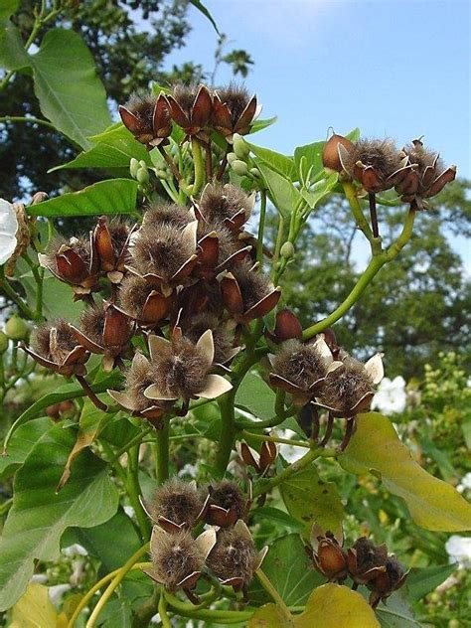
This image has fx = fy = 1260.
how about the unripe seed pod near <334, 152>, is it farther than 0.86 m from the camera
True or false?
false
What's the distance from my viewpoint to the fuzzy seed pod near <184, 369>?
0.493 m
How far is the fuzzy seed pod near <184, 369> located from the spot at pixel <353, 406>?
0.076 m
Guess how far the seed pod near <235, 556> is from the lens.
0.511 m
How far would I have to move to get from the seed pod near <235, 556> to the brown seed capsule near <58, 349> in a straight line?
0.114 m
